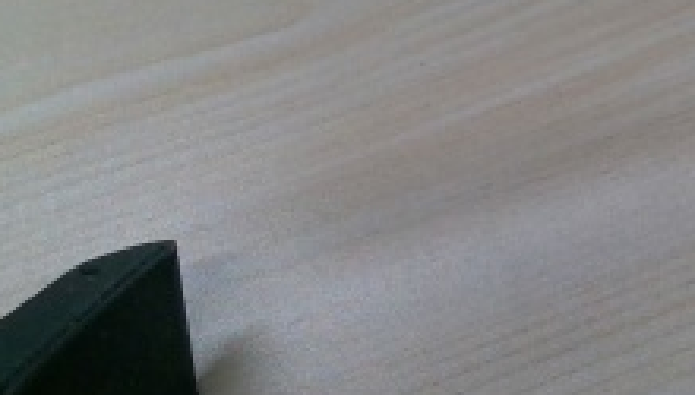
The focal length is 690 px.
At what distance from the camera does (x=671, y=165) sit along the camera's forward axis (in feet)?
0.362

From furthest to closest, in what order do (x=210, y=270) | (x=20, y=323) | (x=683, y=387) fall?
(x=210, y=270) → (x=683, y=387) → (x=20, y=323)

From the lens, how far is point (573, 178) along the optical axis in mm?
112

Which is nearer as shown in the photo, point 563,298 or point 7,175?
point 563,298

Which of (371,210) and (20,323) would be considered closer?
(20,323)

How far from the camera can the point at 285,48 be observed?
13.4 cm

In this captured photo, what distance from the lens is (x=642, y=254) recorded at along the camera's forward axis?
4.08 inches

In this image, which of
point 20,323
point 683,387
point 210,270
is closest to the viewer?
point 20,323

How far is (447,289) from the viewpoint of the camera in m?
0.106

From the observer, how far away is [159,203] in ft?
0.399

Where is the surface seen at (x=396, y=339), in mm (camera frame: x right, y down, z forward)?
(8, 22, 104)

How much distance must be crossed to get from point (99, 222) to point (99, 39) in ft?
0.130

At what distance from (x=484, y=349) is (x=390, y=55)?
58 millimetres

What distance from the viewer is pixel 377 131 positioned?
122mm

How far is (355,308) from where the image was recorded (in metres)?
0.107

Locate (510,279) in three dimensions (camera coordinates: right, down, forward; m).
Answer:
(0.026, 0.013, 0.105)

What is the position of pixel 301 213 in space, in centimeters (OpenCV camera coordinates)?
(-0.7, 0.3, 11.7)

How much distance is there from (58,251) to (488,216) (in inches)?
2.77

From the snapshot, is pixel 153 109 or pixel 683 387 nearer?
pixel 683 387

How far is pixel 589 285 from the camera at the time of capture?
10.3 cm

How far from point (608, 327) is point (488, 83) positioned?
0.161 ft
